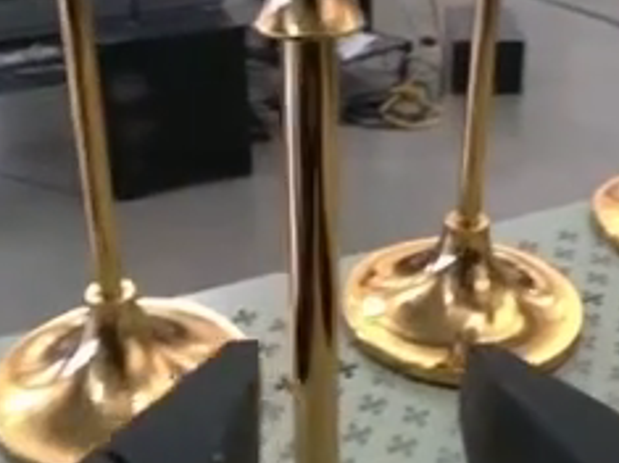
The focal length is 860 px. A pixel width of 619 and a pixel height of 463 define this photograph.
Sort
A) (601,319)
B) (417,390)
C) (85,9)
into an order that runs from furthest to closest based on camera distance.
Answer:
(601,319)
(417,390)
(85,9)

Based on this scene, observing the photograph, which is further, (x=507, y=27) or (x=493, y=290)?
(x=507, y=27)

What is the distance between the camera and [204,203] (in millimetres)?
2488

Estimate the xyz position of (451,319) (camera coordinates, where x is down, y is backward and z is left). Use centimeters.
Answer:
(2.3, -22.6, -3.7)

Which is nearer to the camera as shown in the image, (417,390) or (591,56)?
(417,390)

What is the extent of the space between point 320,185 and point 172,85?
239.2cm

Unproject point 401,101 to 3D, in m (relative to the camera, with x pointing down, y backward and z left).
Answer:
(-0.469, -3.088, -0.329)

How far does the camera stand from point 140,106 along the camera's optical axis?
241.6 centimetres

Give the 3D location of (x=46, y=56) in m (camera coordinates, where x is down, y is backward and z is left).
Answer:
(-0.585, -2.824, 0.882)

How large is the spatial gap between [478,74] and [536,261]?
69mm

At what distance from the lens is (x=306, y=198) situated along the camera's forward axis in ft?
0.34

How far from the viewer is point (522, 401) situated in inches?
3.42

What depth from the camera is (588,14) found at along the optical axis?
4.02 m

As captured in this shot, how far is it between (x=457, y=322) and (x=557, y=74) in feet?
10.91

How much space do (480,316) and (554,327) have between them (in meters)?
0.02

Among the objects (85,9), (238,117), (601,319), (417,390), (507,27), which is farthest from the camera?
(507,27)

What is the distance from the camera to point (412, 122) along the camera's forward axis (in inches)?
117.74

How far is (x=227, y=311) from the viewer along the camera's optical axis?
24.8 centimetres

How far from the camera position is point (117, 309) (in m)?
0.20

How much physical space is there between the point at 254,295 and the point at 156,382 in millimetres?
58

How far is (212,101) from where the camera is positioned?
2493 millimetres

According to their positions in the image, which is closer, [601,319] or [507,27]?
[601,319]

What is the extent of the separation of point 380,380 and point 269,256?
200.4cm
